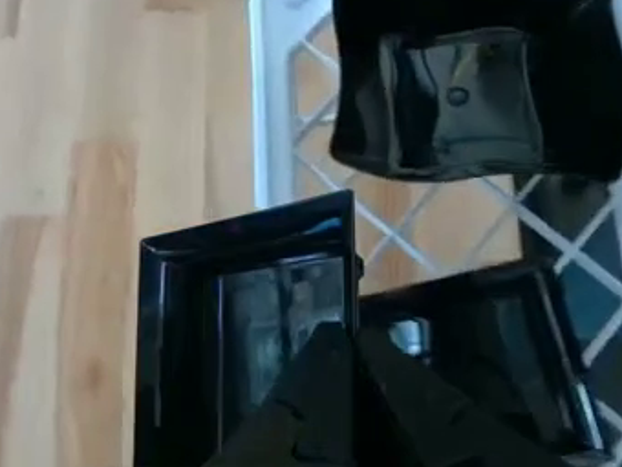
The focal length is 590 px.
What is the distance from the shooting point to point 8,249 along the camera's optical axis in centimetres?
36.0

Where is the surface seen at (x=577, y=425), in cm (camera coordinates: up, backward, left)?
(-5.5, -16.8, -7.6)

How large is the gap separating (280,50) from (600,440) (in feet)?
0.547

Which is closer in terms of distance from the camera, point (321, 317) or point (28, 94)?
point (321, 317)

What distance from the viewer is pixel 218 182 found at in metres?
0.366

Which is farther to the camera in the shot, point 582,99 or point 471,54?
point 471,54

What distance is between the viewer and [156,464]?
0.400 feet

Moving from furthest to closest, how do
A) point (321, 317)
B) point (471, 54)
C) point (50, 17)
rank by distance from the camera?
point (50, 17), point (471, 54), point (321, 317)

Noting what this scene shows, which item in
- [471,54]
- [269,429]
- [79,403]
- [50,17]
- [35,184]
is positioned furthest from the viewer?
[50,17]

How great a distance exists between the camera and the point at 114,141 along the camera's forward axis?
376 millimetres

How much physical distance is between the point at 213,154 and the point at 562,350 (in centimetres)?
25.3

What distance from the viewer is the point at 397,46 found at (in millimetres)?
205

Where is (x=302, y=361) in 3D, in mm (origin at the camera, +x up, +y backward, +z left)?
(-19, -89, 1)

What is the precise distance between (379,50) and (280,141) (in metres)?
0.046

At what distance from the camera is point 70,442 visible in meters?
0.328

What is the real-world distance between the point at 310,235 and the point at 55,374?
0.271 m

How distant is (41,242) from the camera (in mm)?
360

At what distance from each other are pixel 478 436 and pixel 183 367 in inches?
3.22

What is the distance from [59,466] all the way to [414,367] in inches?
12.04

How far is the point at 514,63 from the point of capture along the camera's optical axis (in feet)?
0.646

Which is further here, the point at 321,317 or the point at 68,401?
the point at 68,401

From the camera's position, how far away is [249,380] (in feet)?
0.432

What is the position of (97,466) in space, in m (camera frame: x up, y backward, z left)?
(-0.130, -0.325, 0.119)
